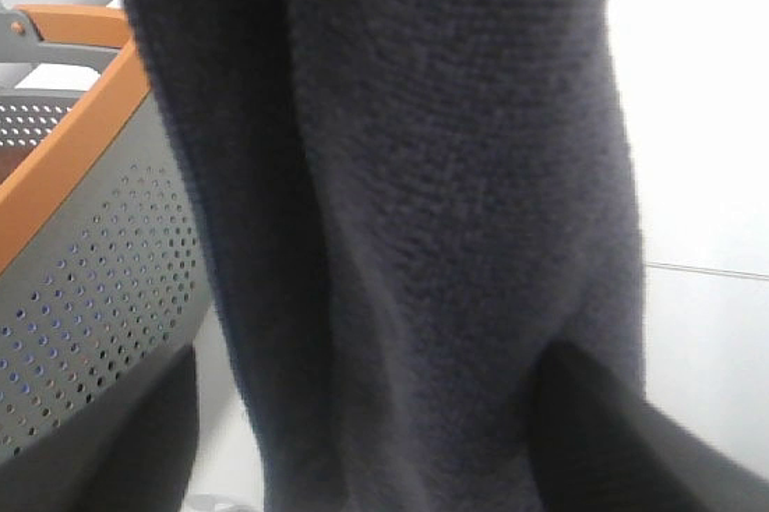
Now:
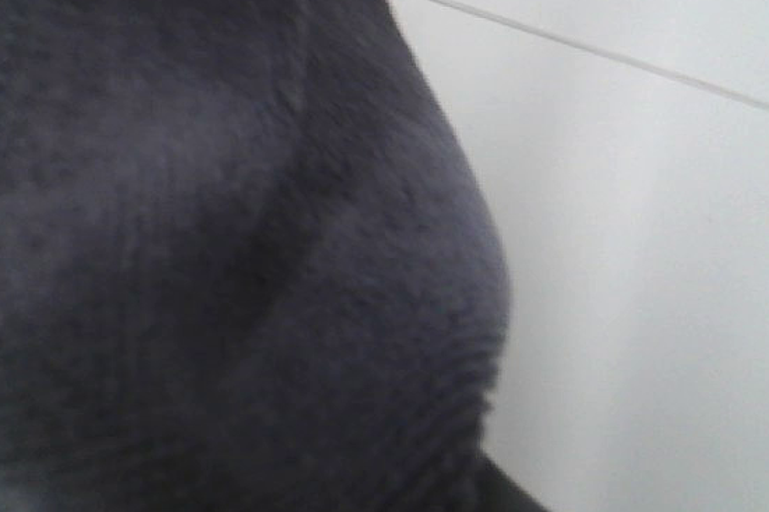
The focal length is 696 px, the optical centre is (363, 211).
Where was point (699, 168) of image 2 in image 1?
[764, 351]
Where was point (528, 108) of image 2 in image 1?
hidden
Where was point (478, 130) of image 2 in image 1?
hidden
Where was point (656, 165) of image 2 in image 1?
[721, 357]
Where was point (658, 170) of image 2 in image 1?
[724, 363]
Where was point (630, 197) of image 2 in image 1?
[705, 396]
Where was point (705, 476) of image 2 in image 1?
out of view
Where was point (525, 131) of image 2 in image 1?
hidden
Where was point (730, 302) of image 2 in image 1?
out of view
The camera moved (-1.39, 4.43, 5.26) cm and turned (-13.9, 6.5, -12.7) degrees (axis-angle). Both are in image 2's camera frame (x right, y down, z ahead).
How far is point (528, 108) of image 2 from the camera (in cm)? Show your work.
Match in image 1: hidden, so can't triangulate
Depth by eye ≈ 39.4 cm
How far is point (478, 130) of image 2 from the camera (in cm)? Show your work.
Match in image 1: hidden, so can't triangulate
Depth by eye ≈ 38.3 cm
